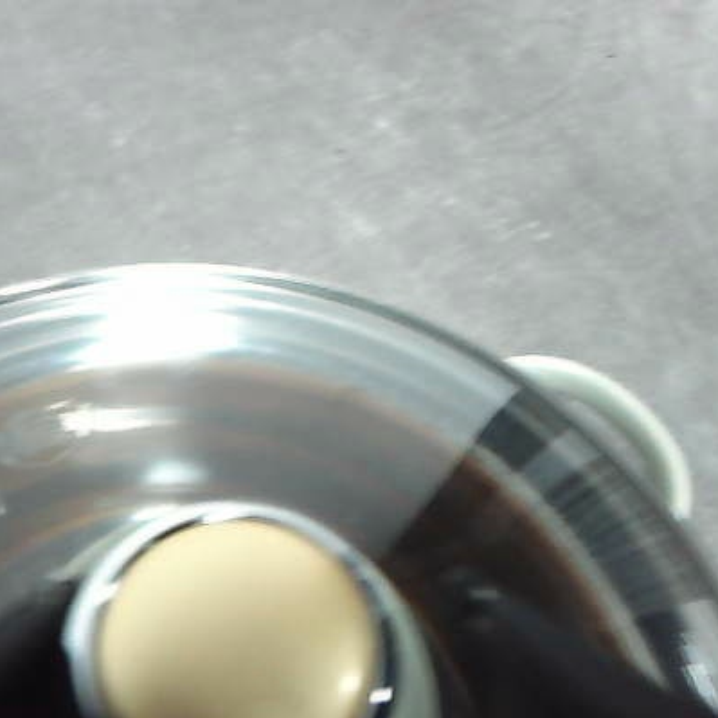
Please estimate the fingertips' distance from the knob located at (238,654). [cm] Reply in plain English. Distance from the fingertips to the knob located at (238,654): 2.2 cm.
